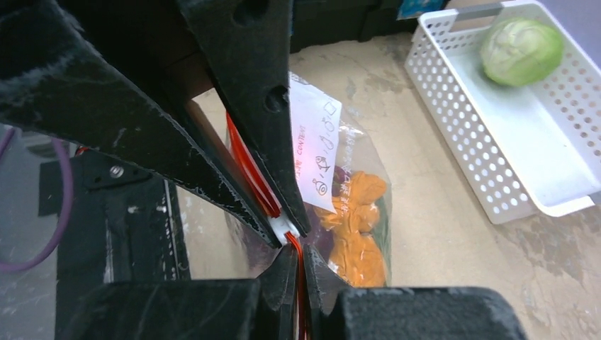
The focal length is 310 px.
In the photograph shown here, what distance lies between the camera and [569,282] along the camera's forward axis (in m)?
0.363

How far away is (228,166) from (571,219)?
1.581 feet

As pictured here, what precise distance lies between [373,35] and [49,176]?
47.9cm

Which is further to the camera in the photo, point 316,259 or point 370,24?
point 370,24

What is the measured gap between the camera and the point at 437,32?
438 mm

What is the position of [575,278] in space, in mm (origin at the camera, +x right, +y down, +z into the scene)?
(325, 126, 366)

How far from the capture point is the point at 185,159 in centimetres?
8.7

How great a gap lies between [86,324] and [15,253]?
39.7 cm

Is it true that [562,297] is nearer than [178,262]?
No

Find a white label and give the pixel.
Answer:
[315, 142]

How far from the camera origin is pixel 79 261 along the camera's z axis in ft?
1.022

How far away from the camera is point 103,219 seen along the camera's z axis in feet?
1.092

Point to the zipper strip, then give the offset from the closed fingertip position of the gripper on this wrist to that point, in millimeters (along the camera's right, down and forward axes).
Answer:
(248, 166), offset (-18, -38, -36)

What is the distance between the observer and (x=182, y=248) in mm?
335

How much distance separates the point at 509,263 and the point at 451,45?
0.324 m

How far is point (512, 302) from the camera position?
0.347m

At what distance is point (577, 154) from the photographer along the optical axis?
439mm

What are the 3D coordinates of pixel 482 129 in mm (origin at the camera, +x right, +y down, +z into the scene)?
(206, -52, 355)

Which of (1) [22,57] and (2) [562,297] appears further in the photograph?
(2) [562,297]
